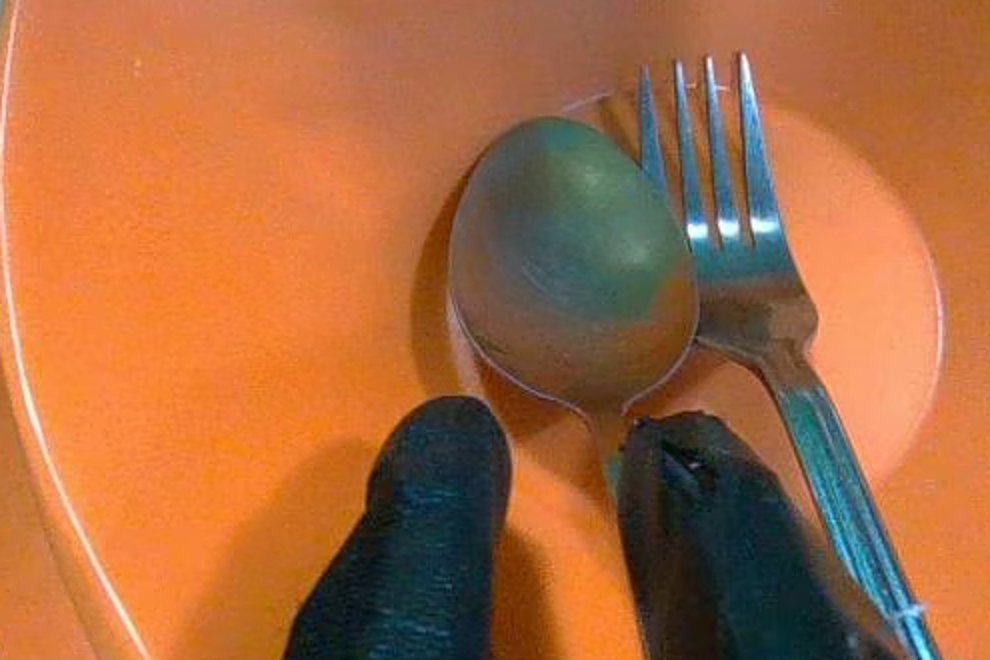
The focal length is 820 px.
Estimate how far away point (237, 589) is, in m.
0.092
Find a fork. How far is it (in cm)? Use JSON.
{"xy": [731, 229], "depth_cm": 14.4}
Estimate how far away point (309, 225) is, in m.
0.119
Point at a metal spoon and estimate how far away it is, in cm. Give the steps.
Position in the image: (571, 269)
Endpoints: (468, 178), (679, 366)
Span in the image = sqrt((679 - 468)**2 + (366 - 178)**2) = 283 px
Real span ~ 4.5 cm
Depth = focal length * real span / span in the image = 820 * 4.5 / 283 = 13.0 cm
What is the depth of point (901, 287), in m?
0.144
